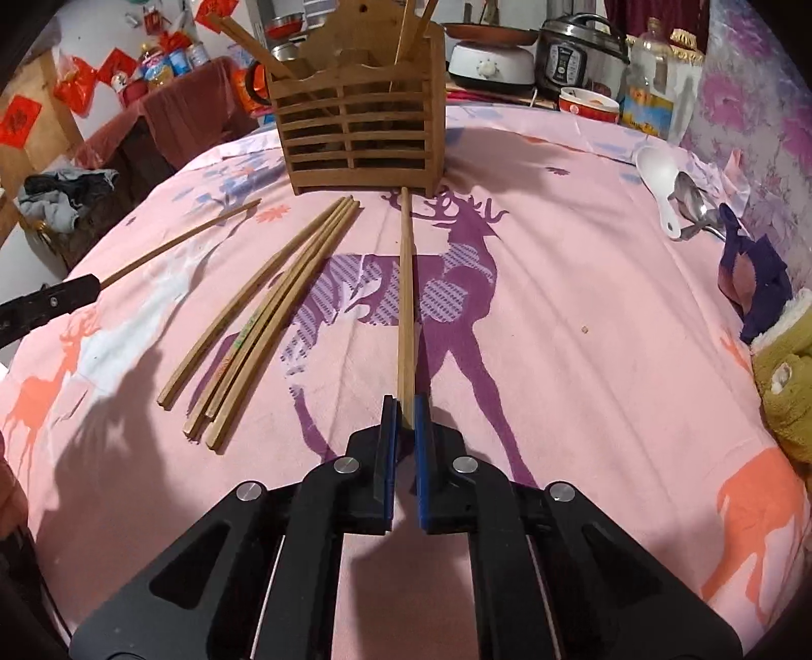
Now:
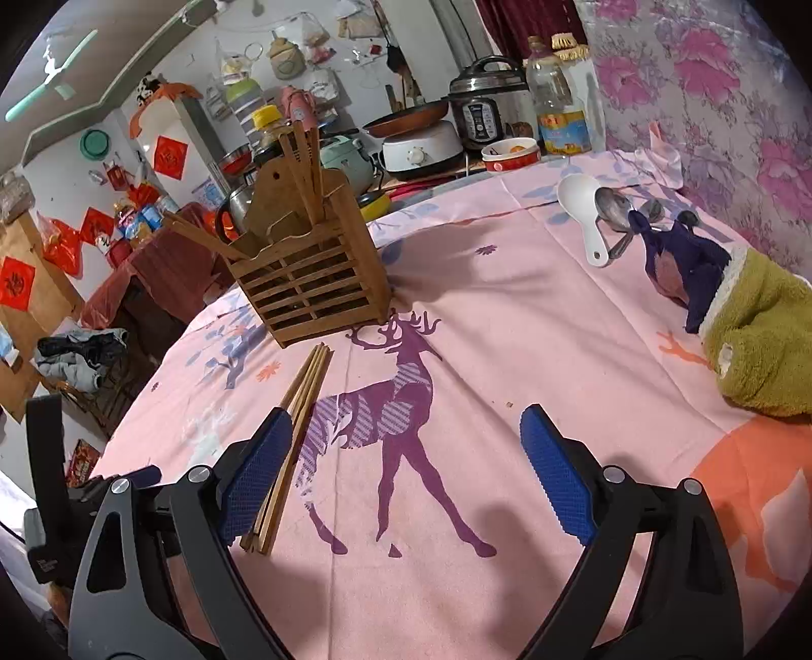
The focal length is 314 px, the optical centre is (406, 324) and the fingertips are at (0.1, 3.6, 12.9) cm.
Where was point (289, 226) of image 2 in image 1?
[358, 59]
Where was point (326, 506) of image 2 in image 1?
[323, 399]
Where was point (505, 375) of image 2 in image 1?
[582, 296]
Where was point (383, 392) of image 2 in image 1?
[429, 266]
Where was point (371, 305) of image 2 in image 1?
[425, 171]
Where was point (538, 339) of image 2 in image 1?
[617, 274]
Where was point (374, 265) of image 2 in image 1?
[441, 132]
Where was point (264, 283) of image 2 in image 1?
[305, 110]
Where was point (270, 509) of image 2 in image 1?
[237, 387]
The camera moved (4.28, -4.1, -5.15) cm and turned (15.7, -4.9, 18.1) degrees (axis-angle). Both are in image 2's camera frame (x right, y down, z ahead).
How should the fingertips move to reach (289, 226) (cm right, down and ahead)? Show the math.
Match in image 1: (358, 59)
Lens distortion: too large to triangulate
Depth by eye ≈ 30.3 cm
Right of the camera ≈ -12.4 cm
Down from the camera ≈ -10.4 cm
From the fingertips = (right, down, depth) - fingertips = (-12.4, -10.4, 30.3) - (0.1, 3.6, 12.9) = (-12.5, -14.0, 17.4) cm
Between the fingers? no
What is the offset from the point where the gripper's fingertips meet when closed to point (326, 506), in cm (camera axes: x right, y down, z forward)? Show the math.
Match in image 1: (323, 399)
Lens distortion: too large to triangulate
Depth by eye ≈ 17.3 cm
Right of the camera ≈ -5.2 cm
Down from the camera ≈ 11.8 cm
From the fingertips = (right, down, depth) - fingertips = (-5.2, 11.8, 17.3) - (0.1, 3.6, 12.9) = (-5.3, 8.2, 4.4) cm
Between the fingers? no
